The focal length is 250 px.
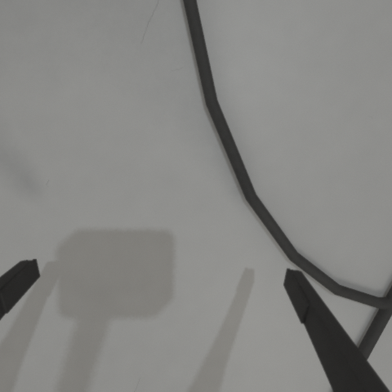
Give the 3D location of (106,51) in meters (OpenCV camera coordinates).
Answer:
(-0.038, -0.062, 0.108)

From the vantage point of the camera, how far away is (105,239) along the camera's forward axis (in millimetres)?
120

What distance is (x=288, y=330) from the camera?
131mm

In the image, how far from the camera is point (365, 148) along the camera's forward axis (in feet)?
0.388

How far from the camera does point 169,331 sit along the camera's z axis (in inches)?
5.05

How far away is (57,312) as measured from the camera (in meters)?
0.124

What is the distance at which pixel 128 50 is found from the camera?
0.354 ft

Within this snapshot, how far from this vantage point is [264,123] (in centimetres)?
11.5

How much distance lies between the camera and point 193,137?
0.375ft

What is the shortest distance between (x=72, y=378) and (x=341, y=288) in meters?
0.144

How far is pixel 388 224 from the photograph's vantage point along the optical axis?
0.124 metres

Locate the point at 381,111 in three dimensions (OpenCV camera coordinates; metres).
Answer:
(0.085, -0.039, 0.116)

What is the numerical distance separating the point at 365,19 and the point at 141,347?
187 mm

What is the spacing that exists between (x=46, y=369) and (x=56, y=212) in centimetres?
8.3

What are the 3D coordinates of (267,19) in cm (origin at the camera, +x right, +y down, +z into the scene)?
(3.1, -7.6, 10.8)
